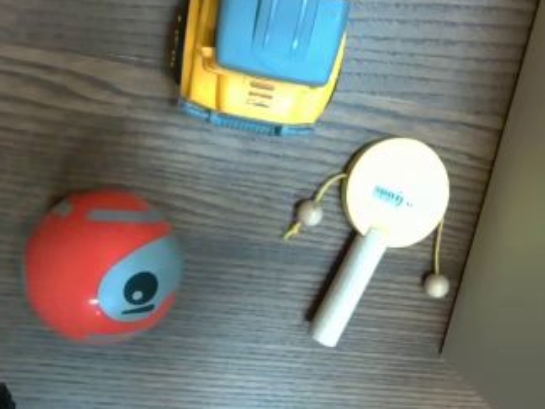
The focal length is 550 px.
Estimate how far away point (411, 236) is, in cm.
25.4
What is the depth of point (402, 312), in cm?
27.4
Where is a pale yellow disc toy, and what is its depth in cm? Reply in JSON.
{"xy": [396, 189], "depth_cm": 24.8}
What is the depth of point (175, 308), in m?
0.25
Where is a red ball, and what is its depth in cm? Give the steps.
Pixel: (101, 253)
Edge pixels: (26, 266), (180, 266)
Apparent span = 180 − 26 = 154 px
Actual span ≈ 5.3 cm
Distance = focal length × actual span ÷ apparent span = 550 × 5.3 ÷ 154 = 18.9 cm
